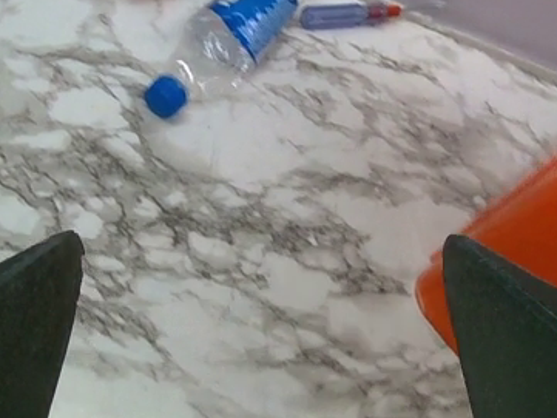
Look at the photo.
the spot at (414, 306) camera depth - 49 centimeters.
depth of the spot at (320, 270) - 47 centimeters.
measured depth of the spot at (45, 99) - 45 centimeters.
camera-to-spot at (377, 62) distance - 61 centimeters.
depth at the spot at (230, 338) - 42 centimeters.
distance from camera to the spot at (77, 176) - 44 centimeters.
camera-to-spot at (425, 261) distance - 51 centimeters.
